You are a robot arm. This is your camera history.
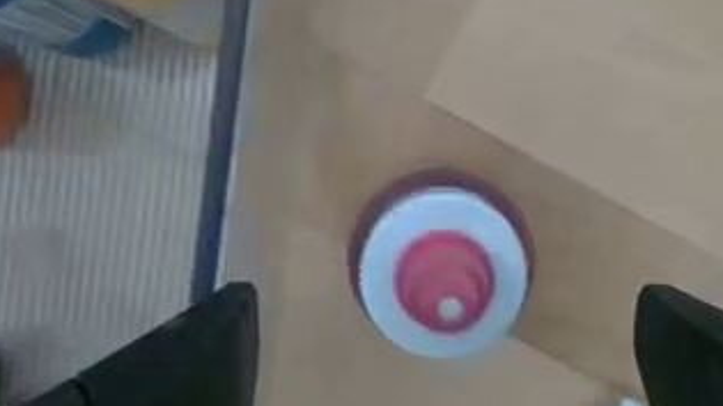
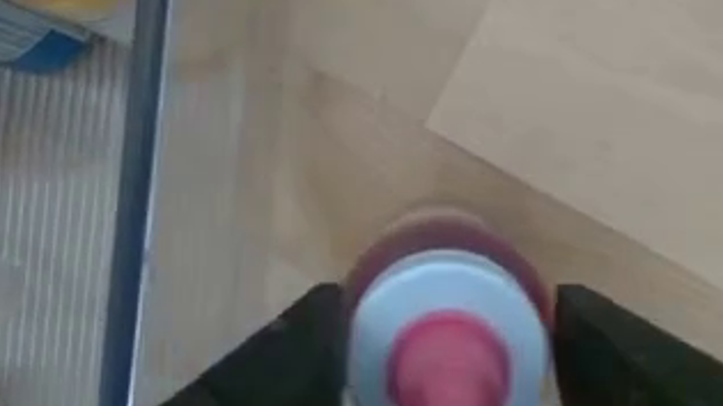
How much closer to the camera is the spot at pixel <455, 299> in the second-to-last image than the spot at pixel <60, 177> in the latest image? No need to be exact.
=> 83 millimeters.
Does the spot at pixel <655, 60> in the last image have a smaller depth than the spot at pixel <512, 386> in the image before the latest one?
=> Yes.
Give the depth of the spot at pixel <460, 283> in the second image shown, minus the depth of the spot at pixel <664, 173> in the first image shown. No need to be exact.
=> -112 millimeters.
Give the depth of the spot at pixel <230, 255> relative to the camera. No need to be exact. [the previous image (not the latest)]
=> 214 millimeters.
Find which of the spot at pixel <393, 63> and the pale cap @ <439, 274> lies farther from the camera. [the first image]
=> The spot at pixel <393, 63>.
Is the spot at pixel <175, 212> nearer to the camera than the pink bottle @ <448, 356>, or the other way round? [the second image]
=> The pink bottle @ <448, 356>.
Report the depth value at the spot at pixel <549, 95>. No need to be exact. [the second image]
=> 181 millimeters.
